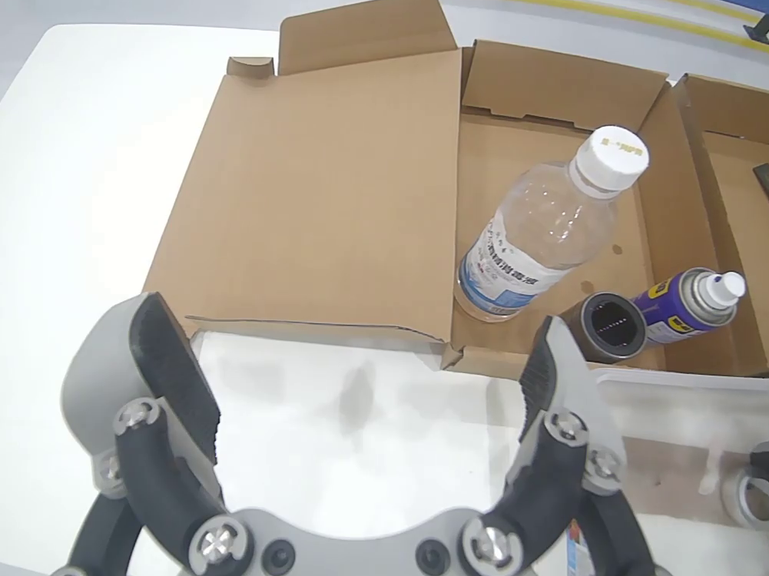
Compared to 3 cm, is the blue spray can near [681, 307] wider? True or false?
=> true
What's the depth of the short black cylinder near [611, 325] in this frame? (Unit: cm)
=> 27.1 cm
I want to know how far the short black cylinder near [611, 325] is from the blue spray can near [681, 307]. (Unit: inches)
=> 1.8 in
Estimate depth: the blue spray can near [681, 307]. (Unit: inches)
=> 9.5 in
